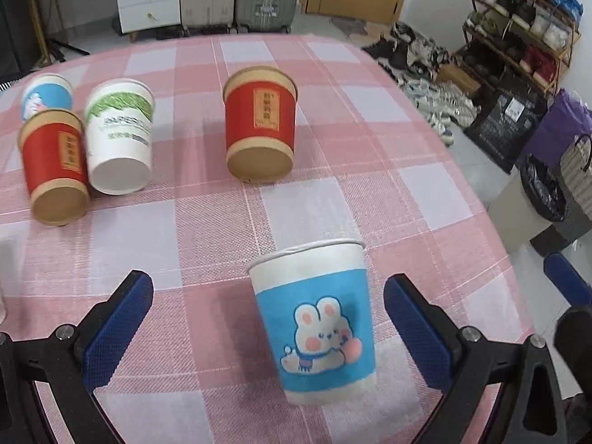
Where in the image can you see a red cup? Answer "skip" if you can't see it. [258, 127]
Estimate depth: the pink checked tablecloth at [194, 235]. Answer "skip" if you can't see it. Depth: 8.1 in.
